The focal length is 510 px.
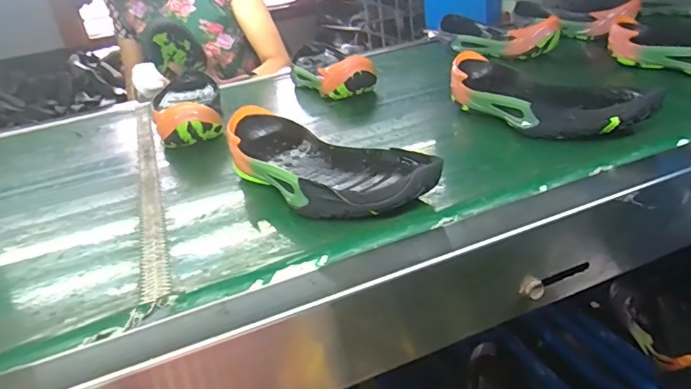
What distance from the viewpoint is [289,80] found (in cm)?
86.4

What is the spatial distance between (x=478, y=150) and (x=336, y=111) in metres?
0.262

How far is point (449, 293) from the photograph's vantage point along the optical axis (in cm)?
70.6

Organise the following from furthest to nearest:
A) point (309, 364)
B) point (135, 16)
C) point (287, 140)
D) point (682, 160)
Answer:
point (135, 16), point (309, 364), point (287, 140), point (682, 160)

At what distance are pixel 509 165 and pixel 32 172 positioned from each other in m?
0.568

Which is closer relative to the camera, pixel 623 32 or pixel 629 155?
pixel 629 155

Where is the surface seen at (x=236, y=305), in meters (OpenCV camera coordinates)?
(-0.070, 0.072, 0.326)

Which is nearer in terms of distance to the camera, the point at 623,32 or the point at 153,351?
the point at 153,351

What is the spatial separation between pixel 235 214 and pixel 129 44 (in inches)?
42.05

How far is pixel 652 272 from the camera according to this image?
79.3 cm

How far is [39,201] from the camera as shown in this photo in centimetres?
54.9

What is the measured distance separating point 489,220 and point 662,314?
1.576 feet

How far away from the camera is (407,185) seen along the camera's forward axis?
37.7 cm

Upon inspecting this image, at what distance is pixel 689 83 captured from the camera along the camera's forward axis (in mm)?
627

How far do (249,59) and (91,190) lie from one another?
815 millimetres

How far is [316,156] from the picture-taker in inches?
19.90

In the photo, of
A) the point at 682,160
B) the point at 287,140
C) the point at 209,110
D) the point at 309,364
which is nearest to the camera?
the point at 682,160

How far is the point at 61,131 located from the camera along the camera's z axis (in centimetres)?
78.5

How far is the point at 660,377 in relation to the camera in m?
0.716

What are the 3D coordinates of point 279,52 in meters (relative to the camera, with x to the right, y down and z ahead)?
(-0.171, -0.371, 1.319)

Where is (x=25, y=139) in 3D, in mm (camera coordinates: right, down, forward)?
(-494, -84, 780)

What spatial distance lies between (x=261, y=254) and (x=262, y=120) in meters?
0.219

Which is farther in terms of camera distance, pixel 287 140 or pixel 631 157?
pixel 287 140
